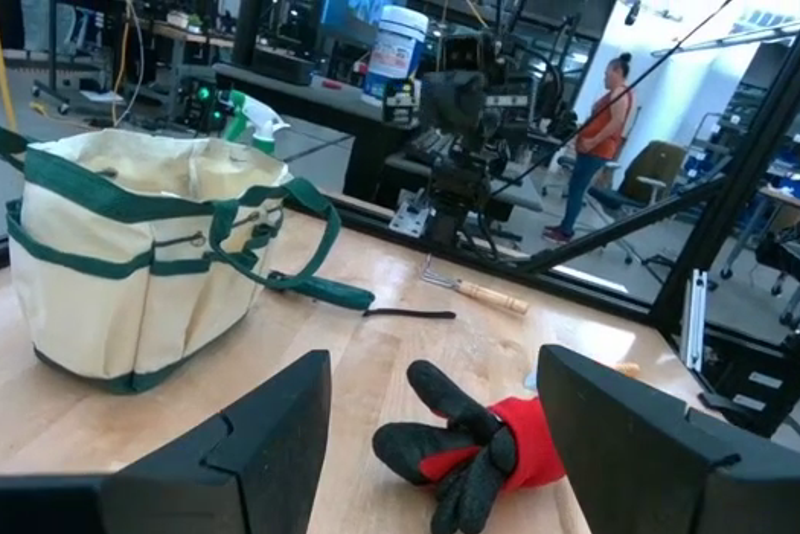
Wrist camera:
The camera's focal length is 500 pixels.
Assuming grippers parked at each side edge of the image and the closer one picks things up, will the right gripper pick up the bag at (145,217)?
no
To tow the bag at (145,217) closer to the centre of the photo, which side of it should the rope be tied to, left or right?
right
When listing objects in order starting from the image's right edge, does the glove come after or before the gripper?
before
